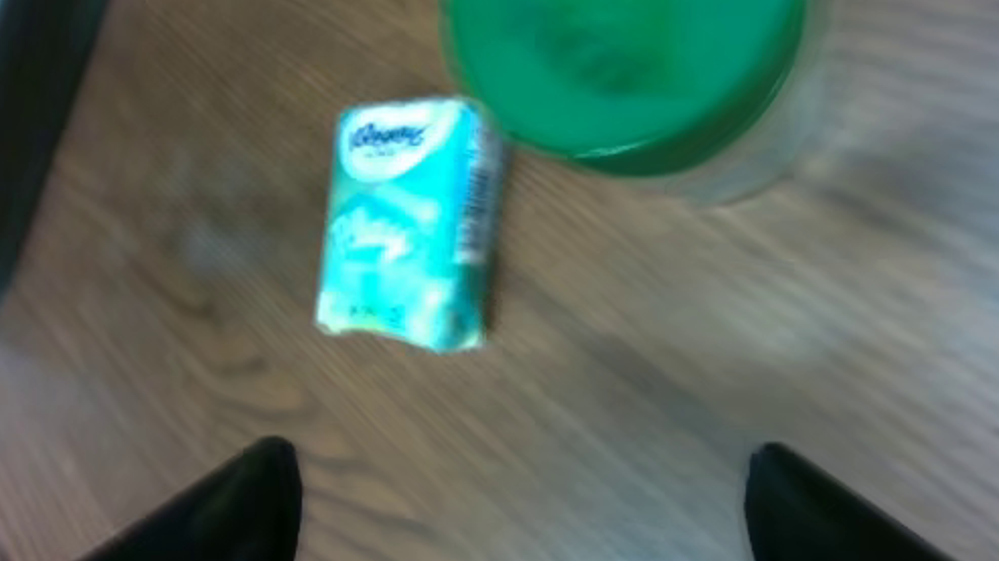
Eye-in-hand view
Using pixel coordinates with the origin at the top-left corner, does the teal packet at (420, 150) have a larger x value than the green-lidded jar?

no

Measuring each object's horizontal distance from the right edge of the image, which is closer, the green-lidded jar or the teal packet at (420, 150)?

the green-lidded jar

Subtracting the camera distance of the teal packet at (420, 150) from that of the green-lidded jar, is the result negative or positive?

negative

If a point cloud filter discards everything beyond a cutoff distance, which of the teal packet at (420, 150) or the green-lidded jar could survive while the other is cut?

the green-lidded jar

